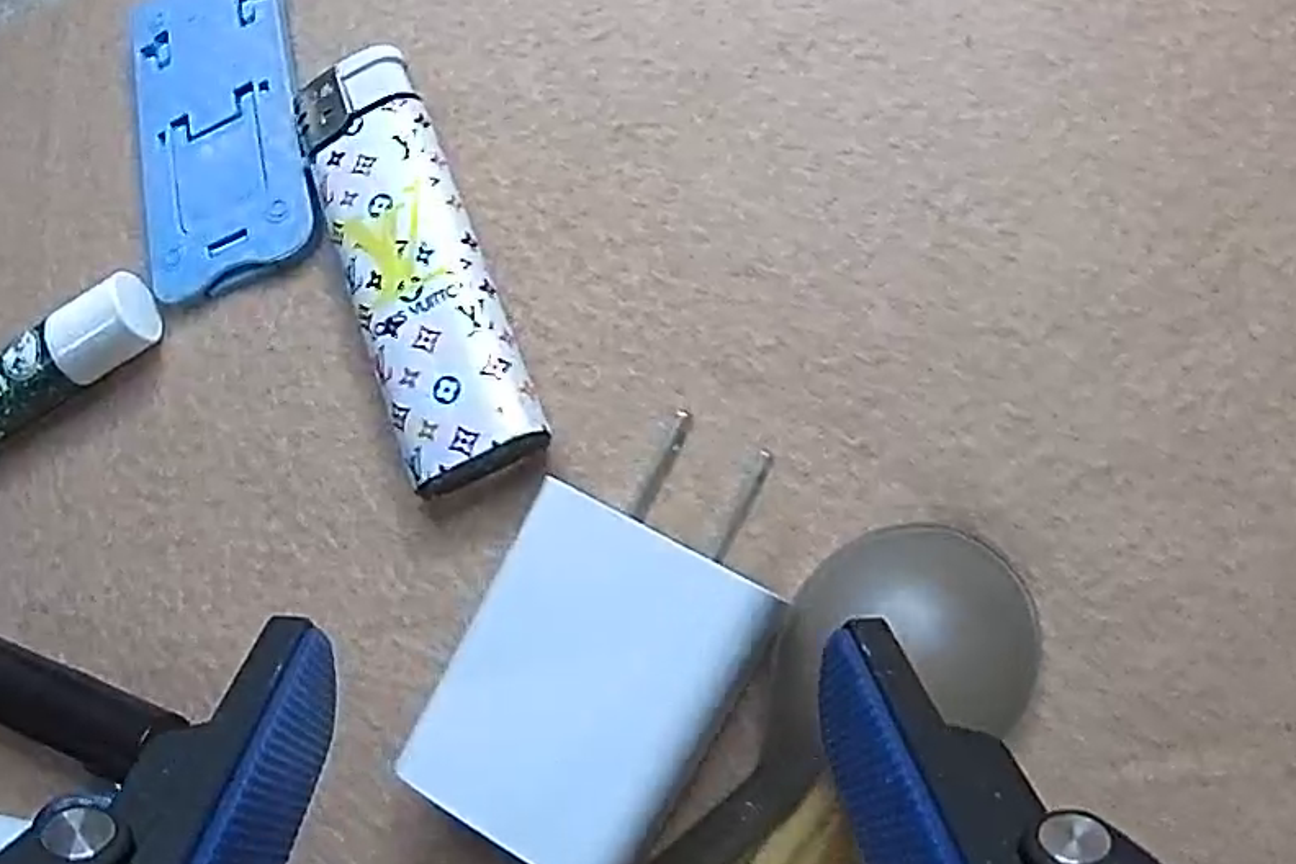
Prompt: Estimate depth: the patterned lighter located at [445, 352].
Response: 15.6 cm

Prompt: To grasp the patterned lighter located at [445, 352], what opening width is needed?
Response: 2.3 cm

